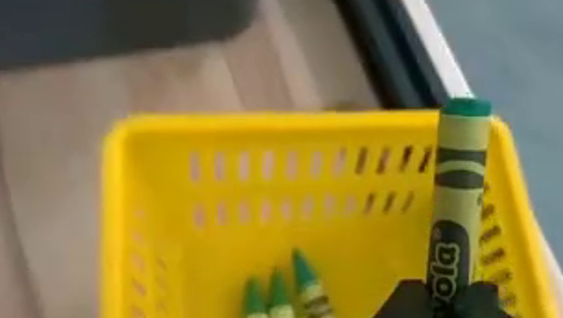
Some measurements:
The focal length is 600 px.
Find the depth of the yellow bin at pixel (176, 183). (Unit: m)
Close to 0.182m.
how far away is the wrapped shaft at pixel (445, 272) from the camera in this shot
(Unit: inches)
I'd estimate 3.8in.
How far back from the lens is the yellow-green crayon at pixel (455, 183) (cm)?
Approximately 9.6cm.
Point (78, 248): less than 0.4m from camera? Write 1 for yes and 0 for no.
1
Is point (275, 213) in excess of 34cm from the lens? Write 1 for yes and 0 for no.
0
